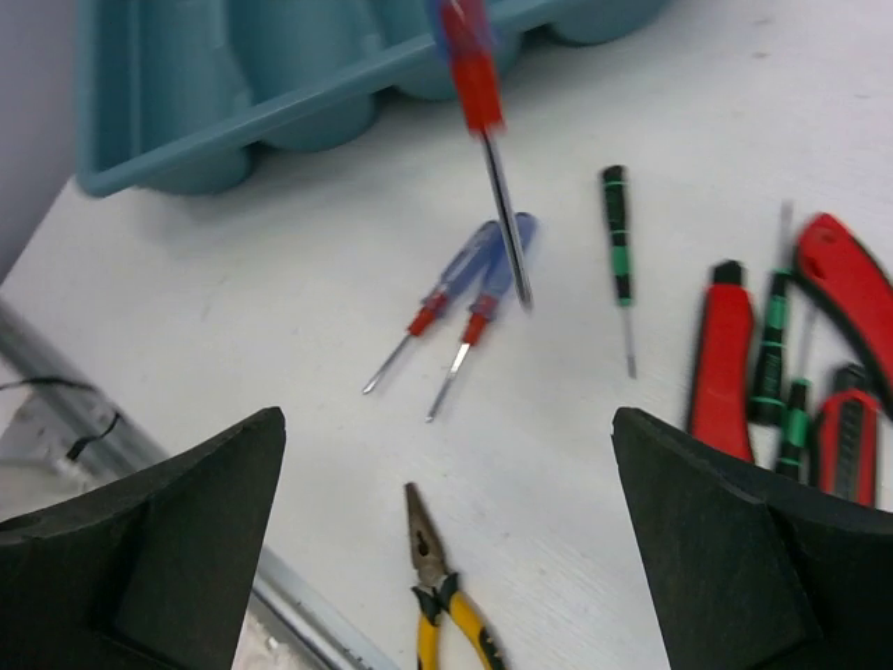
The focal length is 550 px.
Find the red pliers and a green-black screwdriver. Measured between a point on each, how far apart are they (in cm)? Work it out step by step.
Red pliers: pixel (840, 299), depth ≈ 31.1 cm
Green-black screwdriver: pixel (614, 237), depth ≈ 37.0 cm
Difference in the image plane ≈ 12.2 cm
Depth difference = 37.0 − 31.1 = 5.9 cm
Total distance = √(difference in the image plane² + depth difference²) = √(12.2² + 5.9²) = 13.6 cm
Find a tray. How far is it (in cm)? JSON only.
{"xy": [211, 133], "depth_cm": 39.5}
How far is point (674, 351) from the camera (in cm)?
35.1
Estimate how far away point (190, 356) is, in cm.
47.2
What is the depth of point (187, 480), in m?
0.10
